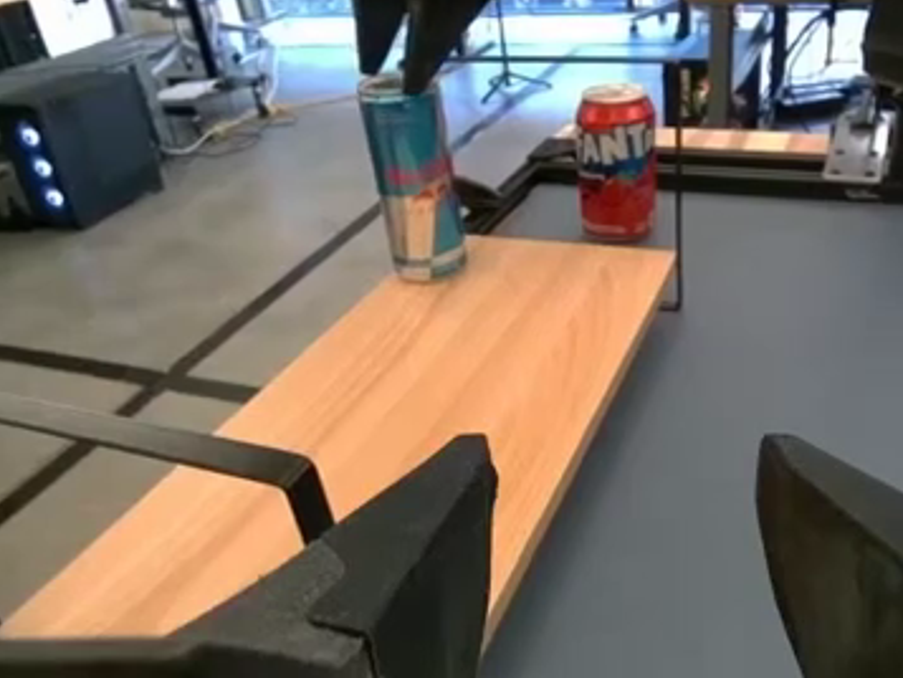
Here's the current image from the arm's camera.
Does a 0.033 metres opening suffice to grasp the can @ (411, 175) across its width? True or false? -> false
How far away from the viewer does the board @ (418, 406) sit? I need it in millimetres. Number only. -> 461
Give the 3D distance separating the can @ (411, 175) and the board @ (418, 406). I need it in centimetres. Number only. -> 16.7
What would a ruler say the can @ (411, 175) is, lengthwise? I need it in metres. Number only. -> 0.145
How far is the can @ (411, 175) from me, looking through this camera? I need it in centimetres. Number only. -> 54.2
